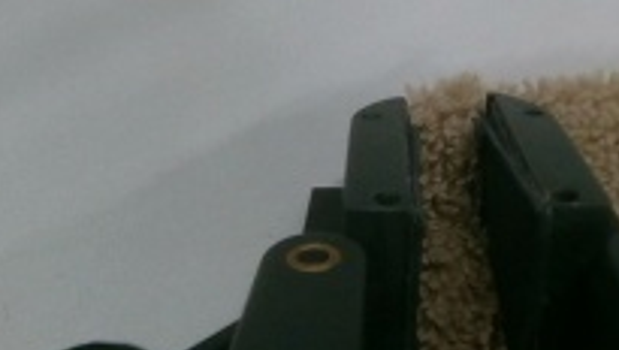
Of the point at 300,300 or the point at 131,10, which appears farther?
the point at 131,10

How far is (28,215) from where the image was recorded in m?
0.112

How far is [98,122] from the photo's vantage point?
0.118m

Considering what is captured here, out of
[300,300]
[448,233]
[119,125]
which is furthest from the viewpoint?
[119,125]

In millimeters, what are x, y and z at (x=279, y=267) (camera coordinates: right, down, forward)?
(-3, 9, 68)

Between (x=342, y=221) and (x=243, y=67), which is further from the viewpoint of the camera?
(x=243, y=67)

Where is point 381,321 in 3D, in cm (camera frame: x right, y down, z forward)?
(0.8, 1.7, 7.6)

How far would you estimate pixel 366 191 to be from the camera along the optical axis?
7.6cm

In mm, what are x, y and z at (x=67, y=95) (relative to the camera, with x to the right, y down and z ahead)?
(-42, -14, 119)

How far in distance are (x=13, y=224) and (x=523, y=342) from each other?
3.21 inches

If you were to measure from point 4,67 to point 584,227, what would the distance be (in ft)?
0.332

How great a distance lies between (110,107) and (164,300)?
0.035m

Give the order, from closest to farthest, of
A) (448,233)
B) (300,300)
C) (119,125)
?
(300,300) → (448,233) → (119,125)

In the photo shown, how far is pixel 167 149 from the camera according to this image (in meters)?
0.116

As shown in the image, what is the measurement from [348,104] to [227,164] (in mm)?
24

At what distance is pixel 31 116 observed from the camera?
118 millimetres

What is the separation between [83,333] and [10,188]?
0.027 meters

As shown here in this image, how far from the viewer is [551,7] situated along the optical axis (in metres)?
0.128

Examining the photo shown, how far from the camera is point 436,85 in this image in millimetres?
120

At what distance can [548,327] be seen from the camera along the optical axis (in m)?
0.074

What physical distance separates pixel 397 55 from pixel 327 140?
0.072 feet

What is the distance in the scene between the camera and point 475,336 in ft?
0.289

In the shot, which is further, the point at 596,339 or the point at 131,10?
the point at 131,10
